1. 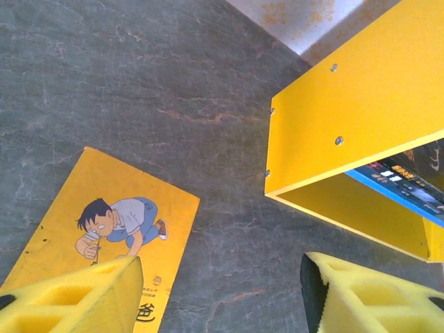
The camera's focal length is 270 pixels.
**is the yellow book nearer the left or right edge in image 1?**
Left.

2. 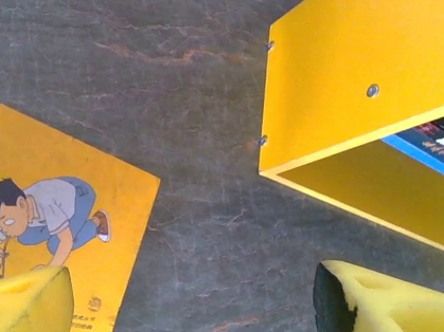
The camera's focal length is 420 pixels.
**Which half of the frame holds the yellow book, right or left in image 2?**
Left.

